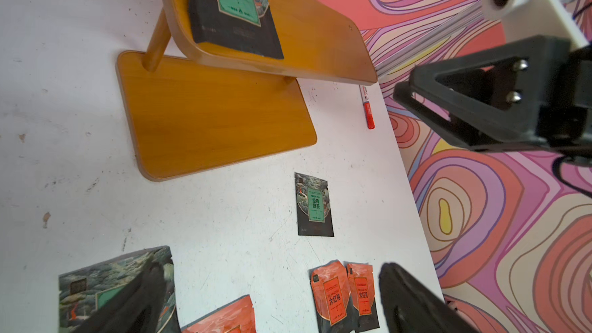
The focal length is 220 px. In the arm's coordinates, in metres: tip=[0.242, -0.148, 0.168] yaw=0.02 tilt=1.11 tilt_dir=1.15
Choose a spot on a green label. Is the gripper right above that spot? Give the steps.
Green label: pixel (316, 204)
Where the gripper would land: (159, 274)
Error right in the image ≈ 0.222 m
Error up in the image ≈ 0.094 m
Image right, in the arm's axes = (cos(yaw), sin(yaw)) = (cos(0.02), sin(0.02)) = (1.000, 0.020)
Image up, in the arm's axes = (-sin(yaw), cos(yaw)) = (-0.020, 1.000)
Move = error right × image right + error up × image up = 0.222 × (1.000, 0.020) + 0.094 × (-0.020, 1.000) = (0.220, 0.098) m
Target = tip + move = (0.242, -0.148) + (0.220, 0.098) = (0.462, -0.050) m
Distance to move = √(0.220² + 0.098²) = 0.241 m
Lined up (within 0.02 m)? 0.241 ≥ 0.02, so no
